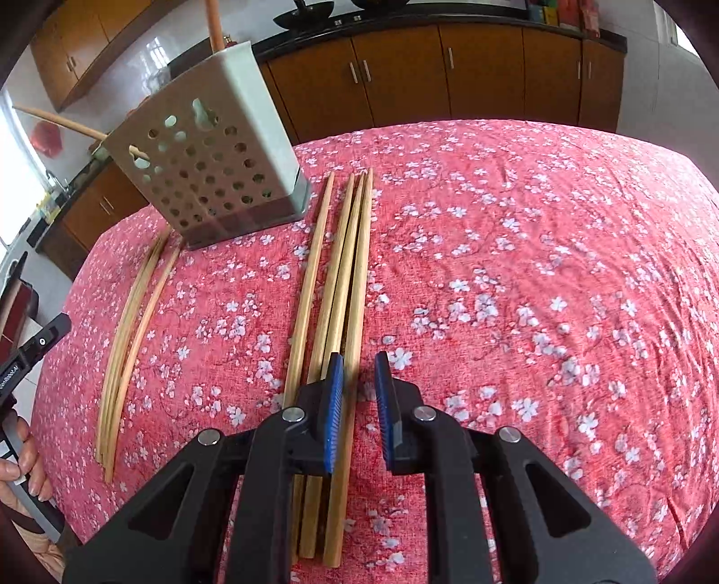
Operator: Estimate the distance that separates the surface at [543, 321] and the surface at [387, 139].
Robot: 24 cm.
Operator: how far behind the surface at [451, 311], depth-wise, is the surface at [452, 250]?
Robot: 2 cm.
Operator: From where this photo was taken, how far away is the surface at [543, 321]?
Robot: 12 cm.
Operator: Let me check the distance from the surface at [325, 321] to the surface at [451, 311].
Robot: 7 cm.
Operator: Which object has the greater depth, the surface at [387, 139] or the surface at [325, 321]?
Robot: The surface at [387, 139].
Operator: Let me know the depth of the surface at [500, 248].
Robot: 15 cm.
